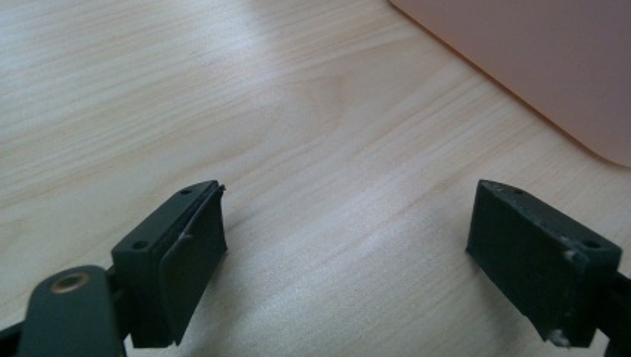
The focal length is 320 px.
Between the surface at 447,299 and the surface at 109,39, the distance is 7.0 in.
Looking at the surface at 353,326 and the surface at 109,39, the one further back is the surface at 109,39.
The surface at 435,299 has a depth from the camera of 3.8 in.
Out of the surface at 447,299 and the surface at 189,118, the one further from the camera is the surface at 189,118.
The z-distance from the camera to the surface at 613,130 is 4.4 in.
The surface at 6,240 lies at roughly 4.1 in from the camera.
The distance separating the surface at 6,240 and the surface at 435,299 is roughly 5.4 in.
